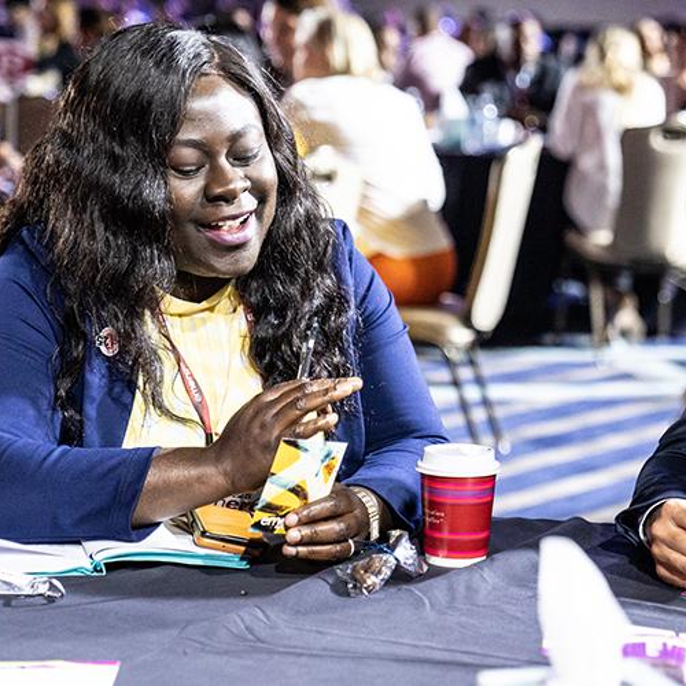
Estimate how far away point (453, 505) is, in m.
1.572
